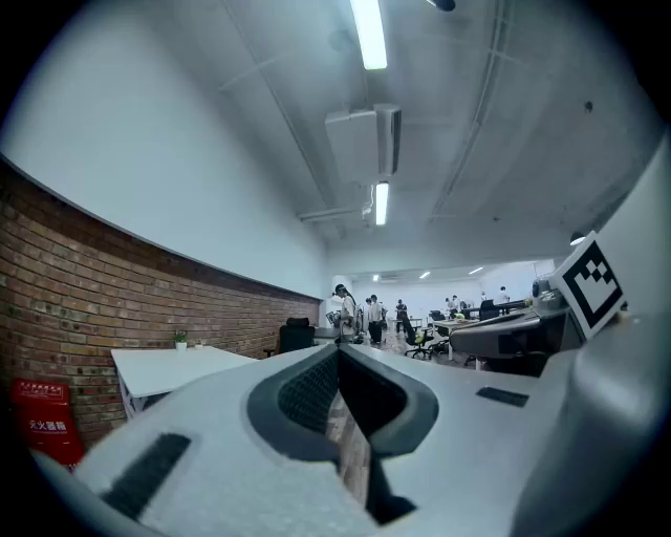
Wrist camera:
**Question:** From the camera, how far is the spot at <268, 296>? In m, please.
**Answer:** approximately 2.07m

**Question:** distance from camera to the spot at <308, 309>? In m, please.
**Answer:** approximately 3.40m

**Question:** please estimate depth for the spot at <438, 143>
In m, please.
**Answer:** approximately 1.87m

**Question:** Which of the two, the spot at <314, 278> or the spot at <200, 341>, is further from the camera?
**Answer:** the spot at <314, 278>

